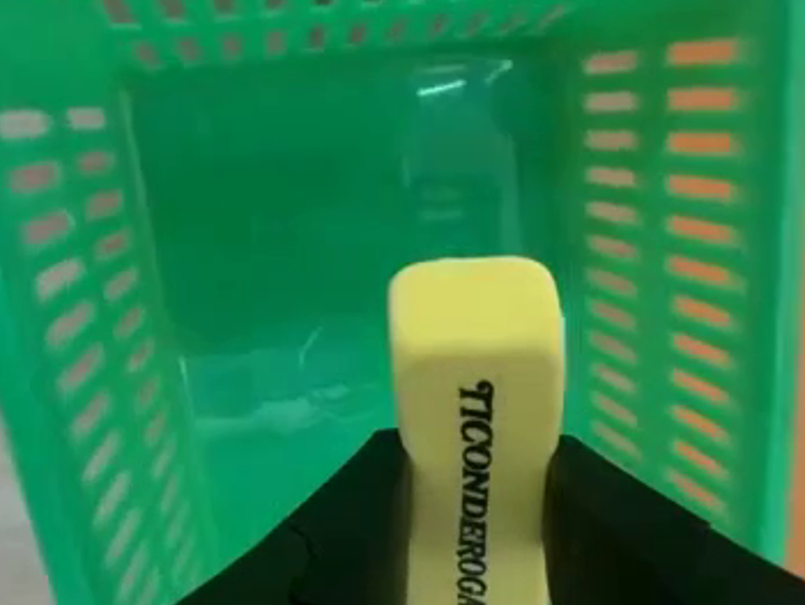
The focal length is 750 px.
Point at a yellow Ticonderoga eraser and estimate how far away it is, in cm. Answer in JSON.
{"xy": [472, 307], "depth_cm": 9.2}
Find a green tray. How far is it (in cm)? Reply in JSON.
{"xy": [256, 106], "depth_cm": 14.2}
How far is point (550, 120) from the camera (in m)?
0.153
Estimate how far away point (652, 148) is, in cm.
13.1
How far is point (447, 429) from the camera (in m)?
0.094
